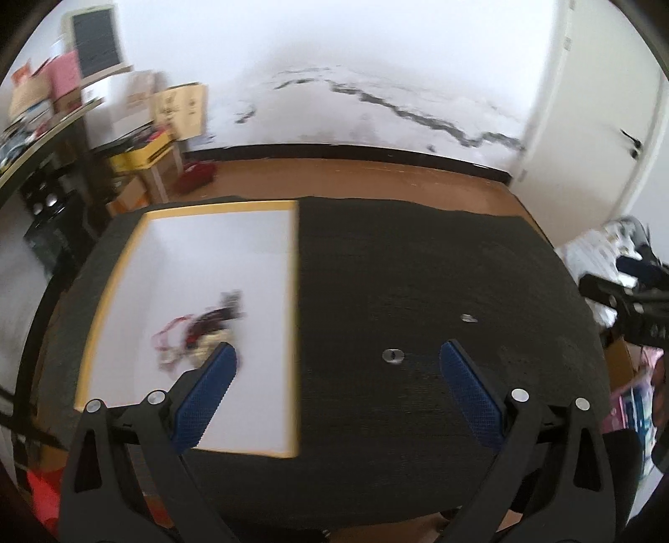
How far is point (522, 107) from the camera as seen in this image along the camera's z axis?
3.862 feet

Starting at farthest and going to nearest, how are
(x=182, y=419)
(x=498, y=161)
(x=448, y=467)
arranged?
(x=498, y=161) > (x=448, y=467) > (x=182, y=419)

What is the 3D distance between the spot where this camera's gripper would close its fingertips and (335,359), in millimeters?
200

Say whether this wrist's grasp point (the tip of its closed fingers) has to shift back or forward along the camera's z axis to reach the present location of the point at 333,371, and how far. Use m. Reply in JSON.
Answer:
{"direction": "forward", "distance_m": 0.172}

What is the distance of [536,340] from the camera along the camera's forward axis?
0.340 metres

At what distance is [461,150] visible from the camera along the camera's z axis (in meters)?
1.516

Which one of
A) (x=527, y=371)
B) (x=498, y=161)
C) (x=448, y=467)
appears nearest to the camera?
(x=448, y=467)

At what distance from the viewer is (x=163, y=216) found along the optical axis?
1.060ft

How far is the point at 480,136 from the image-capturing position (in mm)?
1418

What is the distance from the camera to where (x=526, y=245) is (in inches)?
19.83

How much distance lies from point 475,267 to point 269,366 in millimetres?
396

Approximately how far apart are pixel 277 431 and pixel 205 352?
12.4 centimetres

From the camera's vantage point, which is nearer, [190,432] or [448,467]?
[190,432]

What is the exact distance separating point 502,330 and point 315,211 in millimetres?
412

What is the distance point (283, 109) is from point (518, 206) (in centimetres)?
174.7

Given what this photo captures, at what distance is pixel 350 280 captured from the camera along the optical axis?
1.301 ft

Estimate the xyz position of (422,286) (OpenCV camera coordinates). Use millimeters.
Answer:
(142, 26, 399)

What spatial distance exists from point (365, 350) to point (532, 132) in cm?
203.2

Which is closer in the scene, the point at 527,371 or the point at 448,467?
the point at 448,467

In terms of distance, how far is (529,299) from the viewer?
1.305 ft

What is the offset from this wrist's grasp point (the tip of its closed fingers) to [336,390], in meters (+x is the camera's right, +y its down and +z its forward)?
(0.001, 0.111, 0.158)

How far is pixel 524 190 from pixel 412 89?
3.637ft

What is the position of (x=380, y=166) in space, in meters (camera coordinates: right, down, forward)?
(0.295, -0.681, 1.567)

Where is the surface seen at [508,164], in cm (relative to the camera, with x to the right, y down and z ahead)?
(136.1, -83.4, 156.2)

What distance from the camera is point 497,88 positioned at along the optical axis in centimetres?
111.9

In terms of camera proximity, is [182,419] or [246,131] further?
[246,131]

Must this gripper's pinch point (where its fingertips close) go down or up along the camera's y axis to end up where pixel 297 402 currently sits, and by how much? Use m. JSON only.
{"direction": "down", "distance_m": 0.122}
